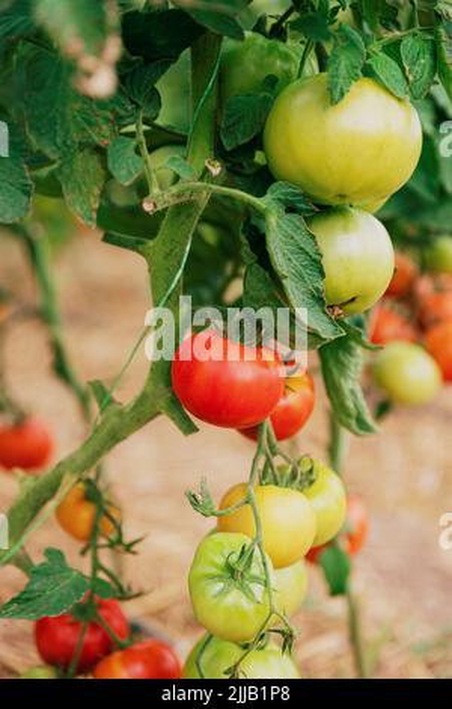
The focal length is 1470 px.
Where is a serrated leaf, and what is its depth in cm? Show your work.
Position in the image: (347, 385)
Edge pixels: (335, 340), (359, 435)
Apparent size = √((359 − 335)² + (435 − 340)²) = 98 px
Physical size ≈ 6.7 cm
Depth = focal length × physical size ÷ apparent size = 1470 × 6.7 ÷ 98 = 100.5 cm
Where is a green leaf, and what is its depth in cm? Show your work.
Position in the image: (300, 269)
Edge pixels: (276, 210), (327, 338)
Apparent size = √((327 − 276)² + (338 − 210)²) = 138 px
Physical size ≈ 7.9 cm
Depth = focal length × physical size ÷ apparent size = 1470 × 7.9 ÷ 138 = 84.2 cm
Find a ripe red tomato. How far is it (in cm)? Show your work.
Position in the image: (226, 380)
Edge pixels: (174, 361), (279, 399)
Apparent size = √((279 − 174)² + (399 − 361)²) = 112 px
Physical size ≈ 6.8 cm
Depth = focal length × physical size ÷ apparent size = 1470 × 6.8 ÷ 112 = 89.2 cm
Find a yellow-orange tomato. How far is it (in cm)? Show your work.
Position in the image: (274, 519)
Edge pixels: (223, 497), (312, 540)
Apparent size = √((312 − 223)² + (540 − 497)²) = 99 px
Physical size ≈ 6.1 cm
Depth = focal length × physical size ÷ apparent size = 1470 × 6.1 ÷ 99 = 90.6 cm
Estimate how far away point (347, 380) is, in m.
1.004
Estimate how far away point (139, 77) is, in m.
0.863
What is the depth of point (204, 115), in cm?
89.2
